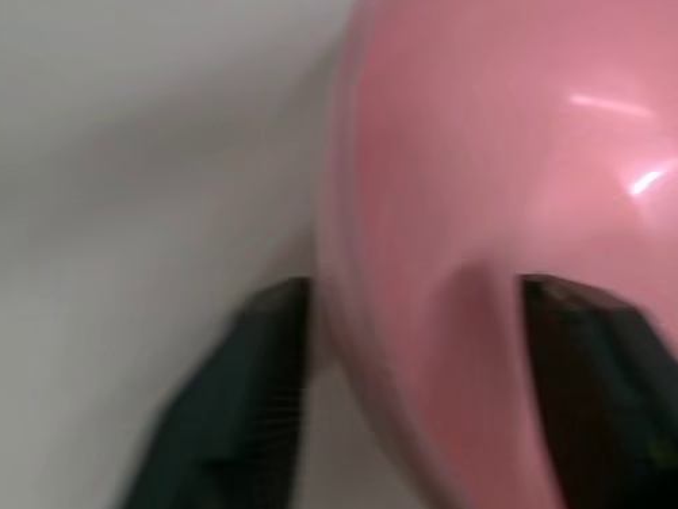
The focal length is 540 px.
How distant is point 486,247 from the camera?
113mm

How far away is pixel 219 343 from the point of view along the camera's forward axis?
74 mm

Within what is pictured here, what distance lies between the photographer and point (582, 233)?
0.421 feet

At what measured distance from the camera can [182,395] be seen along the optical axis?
2.69 inches

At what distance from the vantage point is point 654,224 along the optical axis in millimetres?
137

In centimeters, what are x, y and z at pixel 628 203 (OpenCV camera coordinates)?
(7.5, -1.3, 13.4)

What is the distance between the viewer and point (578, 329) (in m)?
0.074

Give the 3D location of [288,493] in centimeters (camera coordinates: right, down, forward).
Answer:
(-0.7, 3.5, 8.1)

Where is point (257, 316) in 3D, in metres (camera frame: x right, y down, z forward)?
(-0.012, 0.009, 0.079)

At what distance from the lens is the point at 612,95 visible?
0.428ft

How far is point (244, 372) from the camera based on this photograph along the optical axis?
71mm

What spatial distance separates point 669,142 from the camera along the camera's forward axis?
0.441 ft
